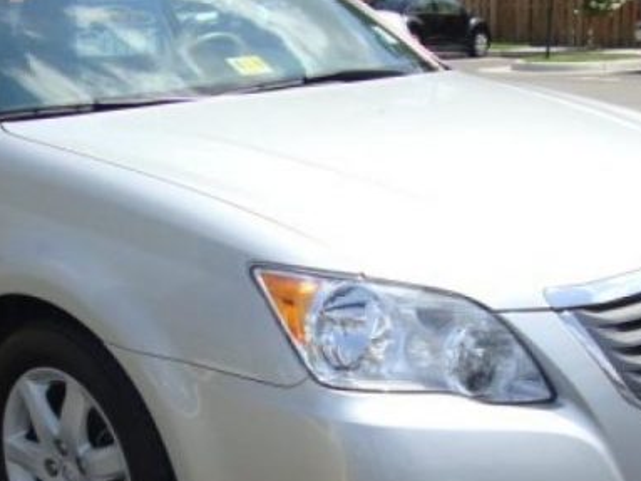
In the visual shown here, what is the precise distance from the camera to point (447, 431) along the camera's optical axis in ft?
7.68

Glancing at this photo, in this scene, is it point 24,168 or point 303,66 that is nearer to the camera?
point 24,168

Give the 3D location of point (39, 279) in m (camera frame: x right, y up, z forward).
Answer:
(-0.62, -0.08, 2.76)

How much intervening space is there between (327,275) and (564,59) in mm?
22987

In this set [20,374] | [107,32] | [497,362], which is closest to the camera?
[497,362]

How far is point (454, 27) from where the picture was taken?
1062 inches

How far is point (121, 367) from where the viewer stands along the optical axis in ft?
8.64

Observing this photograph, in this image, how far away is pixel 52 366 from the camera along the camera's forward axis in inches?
110

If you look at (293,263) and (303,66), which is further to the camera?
(303,66)

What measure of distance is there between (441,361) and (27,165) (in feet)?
3.66

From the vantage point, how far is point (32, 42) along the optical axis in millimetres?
3375

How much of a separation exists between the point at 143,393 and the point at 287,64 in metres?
1.49

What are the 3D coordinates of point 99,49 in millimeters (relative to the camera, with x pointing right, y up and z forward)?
(-605, 522, 3463)

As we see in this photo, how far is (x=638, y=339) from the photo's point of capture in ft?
8.26

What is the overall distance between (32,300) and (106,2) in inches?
43.9

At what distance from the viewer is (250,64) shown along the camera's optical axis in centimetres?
369

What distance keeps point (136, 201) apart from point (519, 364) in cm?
86

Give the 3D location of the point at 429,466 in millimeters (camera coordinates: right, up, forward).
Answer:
(199, -414, 2322)

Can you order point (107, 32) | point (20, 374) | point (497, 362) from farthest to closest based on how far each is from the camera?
point (107, 32) → point (20, 374) → point (497, 362)

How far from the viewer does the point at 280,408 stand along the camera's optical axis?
2.37m

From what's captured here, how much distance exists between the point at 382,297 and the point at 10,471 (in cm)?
117

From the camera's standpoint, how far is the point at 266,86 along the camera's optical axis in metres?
3.60
